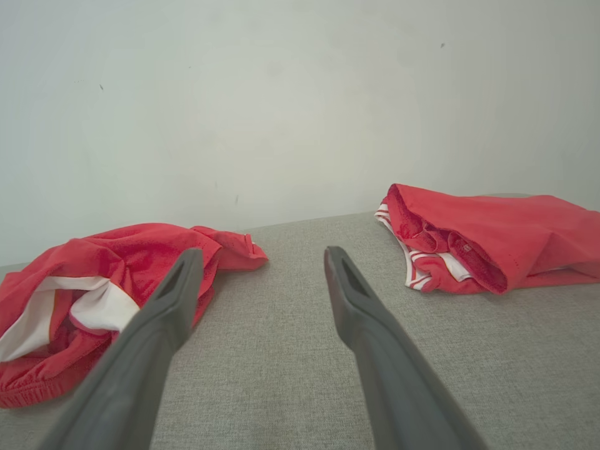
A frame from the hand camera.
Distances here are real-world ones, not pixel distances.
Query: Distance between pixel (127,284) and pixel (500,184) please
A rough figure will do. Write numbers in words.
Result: Sixty-four centimetres.
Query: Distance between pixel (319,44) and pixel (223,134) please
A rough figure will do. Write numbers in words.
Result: Twenty-one centimetres.
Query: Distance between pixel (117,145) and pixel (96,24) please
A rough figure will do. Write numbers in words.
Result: Nineteen centimetres.
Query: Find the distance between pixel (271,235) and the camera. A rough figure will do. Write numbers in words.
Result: Forty-one centimetres.
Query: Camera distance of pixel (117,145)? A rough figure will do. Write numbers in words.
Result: Fifty-five centimetres.
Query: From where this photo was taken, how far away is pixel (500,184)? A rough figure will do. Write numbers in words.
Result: Fifty-nine centimetres.
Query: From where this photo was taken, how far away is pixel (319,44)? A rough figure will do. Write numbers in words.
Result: Fifty centimetres.
